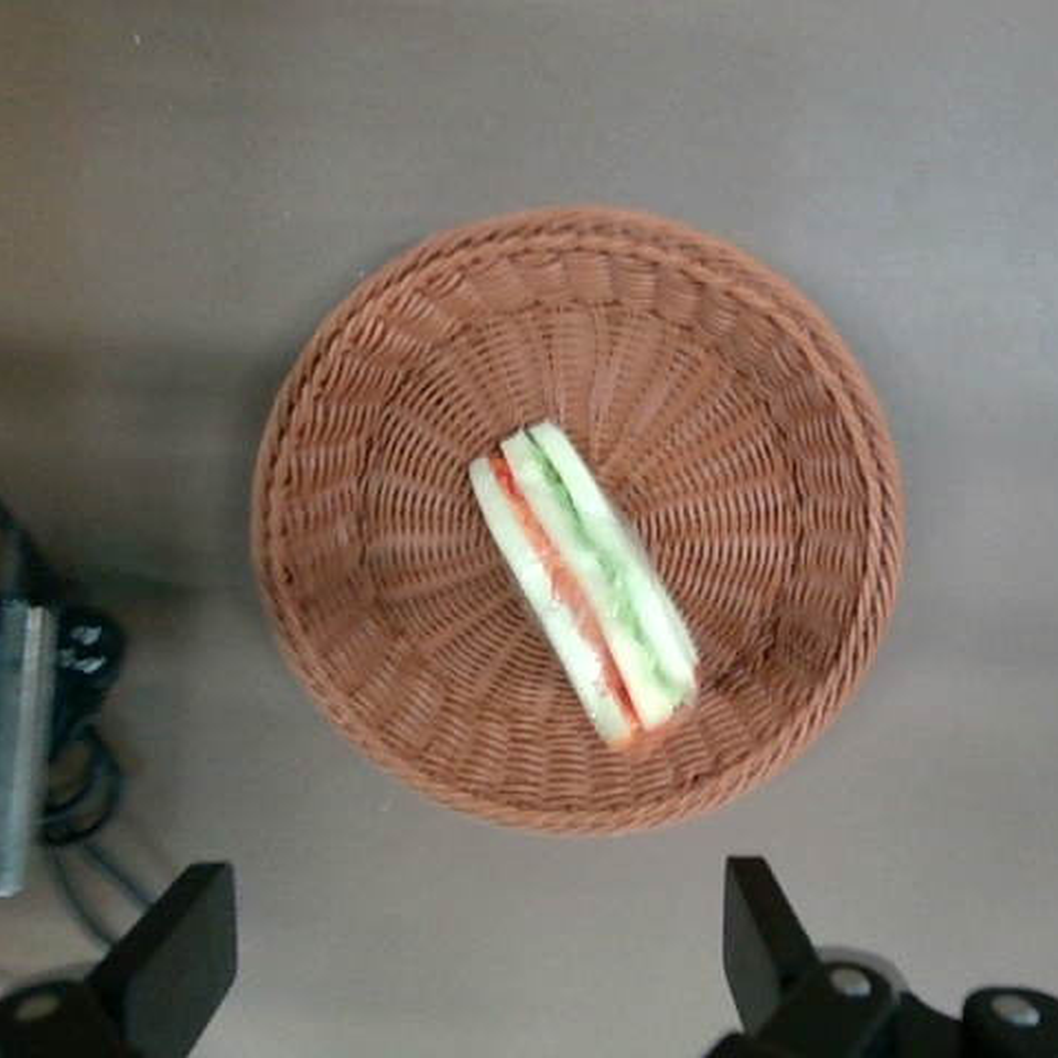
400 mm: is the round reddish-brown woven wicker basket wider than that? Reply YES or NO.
NO
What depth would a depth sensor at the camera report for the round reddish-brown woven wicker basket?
approx. 412 mm
